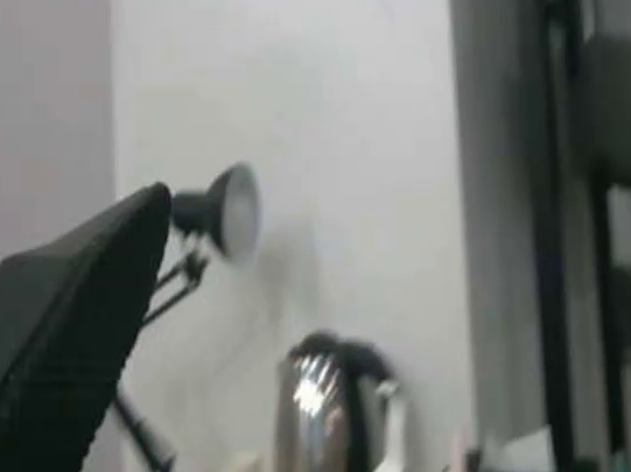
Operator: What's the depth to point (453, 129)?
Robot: Approximately 33.6 in.
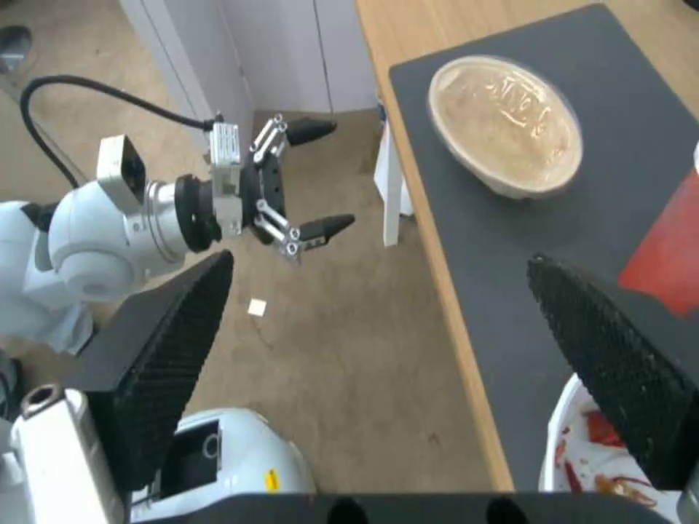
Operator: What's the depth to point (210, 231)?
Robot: Approximately 15.5 in.
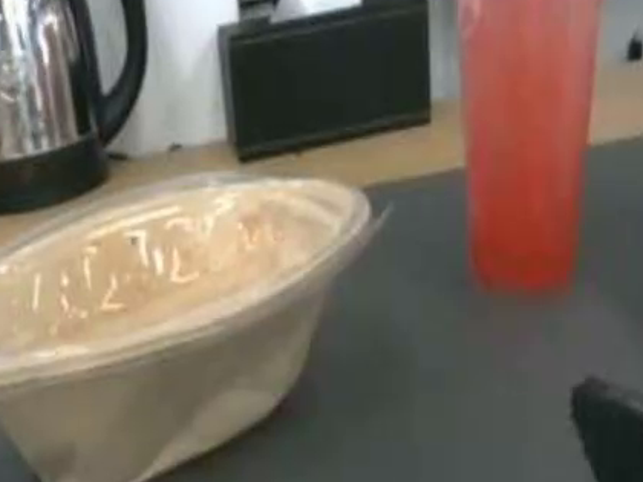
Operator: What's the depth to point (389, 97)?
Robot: Approximately 31.4 in.
